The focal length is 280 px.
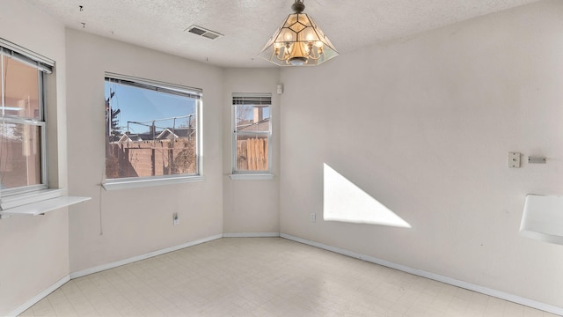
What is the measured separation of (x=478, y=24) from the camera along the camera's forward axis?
8.20 feet

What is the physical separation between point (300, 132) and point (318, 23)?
5.15 ft

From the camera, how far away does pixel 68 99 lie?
275 cm

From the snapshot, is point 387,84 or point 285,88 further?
point 285,88

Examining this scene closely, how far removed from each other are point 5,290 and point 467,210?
12.7 feet

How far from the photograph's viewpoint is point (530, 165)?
7.57 feet

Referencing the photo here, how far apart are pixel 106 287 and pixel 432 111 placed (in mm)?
3599

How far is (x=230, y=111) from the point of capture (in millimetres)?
4137

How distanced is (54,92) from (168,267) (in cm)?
208

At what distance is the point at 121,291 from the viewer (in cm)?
255

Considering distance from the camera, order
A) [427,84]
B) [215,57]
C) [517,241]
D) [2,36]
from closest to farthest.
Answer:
1. [2,36]
2. [517,241]
3. [427,84]
4. [215,57]

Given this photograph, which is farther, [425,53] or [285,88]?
[285,88]

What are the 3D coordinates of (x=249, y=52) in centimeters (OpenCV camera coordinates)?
(-39, -130, 342)

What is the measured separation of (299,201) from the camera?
3.97 meters

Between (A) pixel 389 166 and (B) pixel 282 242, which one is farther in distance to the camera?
(B) pixel 282 242

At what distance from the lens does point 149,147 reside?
138 inches

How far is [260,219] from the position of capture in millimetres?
4195

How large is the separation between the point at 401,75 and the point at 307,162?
1.58 m

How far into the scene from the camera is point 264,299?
243cm

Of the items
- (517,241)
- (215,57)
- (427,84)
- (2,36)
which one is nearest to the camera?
(2,36)

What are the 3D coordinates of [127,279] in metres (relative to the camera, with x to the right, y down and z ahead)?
(-1.55, 1.22, 2.80)

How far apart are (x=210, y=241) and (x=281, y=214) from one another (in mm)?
1084

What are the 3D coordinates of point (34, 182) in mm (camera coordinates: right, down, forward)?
(-2232, 219, 2518)
